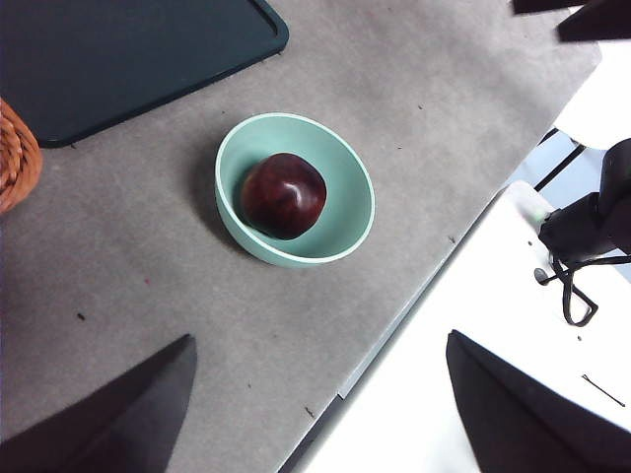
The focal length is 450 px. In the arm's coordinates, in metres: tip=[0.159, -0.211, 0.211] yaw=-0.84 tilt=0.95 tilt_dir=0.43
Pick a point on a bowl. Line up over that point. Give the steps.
Bowl: pixel (266, 135)
Going straight down, the gripper lands at: (206, 434)
Gap right in the image ≈ 0.013 m
Gap up in the image ≈ 0.210 m
Image right, in the arm's axes = (cos(yaw), sin(yaw)) = (cos(-0.84), sin(-0.84)) = (0.667, -0.745)
Image up, in the arm's axes = (-sin(yaw), cos(yaw)) = (0.745, 0.667)
Move = gap right * image right + gap up * image up = 0.013 * (0.667, -0.745) + 0.210 * (0.745, 0.667) = (0.165, 0.130) m
Target = tip + move = (0.159, -0.211) + (0.165, 0.130) = (0.324, -0.081) m
Length of the move = sqrt(0.165^2 + 0.130^2) = 0.210 m
Lined up to begin with (within 0.02 m)? 0.210 >= 0.02, so no
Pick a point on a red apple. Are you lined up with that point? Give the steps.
Red apple: pixel (283, 191)
Going straight down, the gripper lands at: (206, 434)
Gap right in the image ≈ 0.022 m
Gap up in the image ≈ 0.146 m
Image right, in the arm's axes = (cos(yaw), sin(yaw)) = (cos(-0.84), sin(-0.84)) = (0.667, -0.745)
Image up, in the arm's axes = (-sin(yaw), cos(yaw)) = (0.745, 0.667)
Move = gap right * image right + gap up * image up = 0.022 * (0.667, -0.745) + 0.146 * (0.745, 0.667) = (0.123, 0.081) m
Target = tip + move = (0.159, -0.211) + (0.123, 0.081) = (0.282, -0.130) m
Length of the move = sqrt(0.123^2 + 0.081^2) = 0.147 m
Lined up (within 0.02 m)? 0.147 >= 0.02, so no
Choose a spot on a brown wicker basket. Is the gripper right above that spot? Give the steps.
Brown wicker basket: pixel (21, 155)
Going straight down, the gripper lands at: (206, 434)
Gap right in the image ≈ -0.124 m
Gap up in the image ≈ 0.121 m
Image right, in the arm's axes = (cos(yaw), sin(yaw)) = (cos(-0.84), sin(-0.84)) = (0.667, -0.745)
Image up, in the arm's axes = (-sin(yaw), cos(yaw)) = (0.745, 0.667)
Move = gap right * image right + gap up * image up = -0.124 * (0.667, -0.745) + 0.121 * (0.745, 0.667) = (0.007, 0.173) m
Target = tip + move = (0.159, -0.211) + (0.007, 0.173) = (0.166, -0.038) m
Length of the move = sqrt(0.007^2 + 0.173^2) = 0.173 m
Lined up (within 0.02 m)? 0.173 >= 0.02, so no
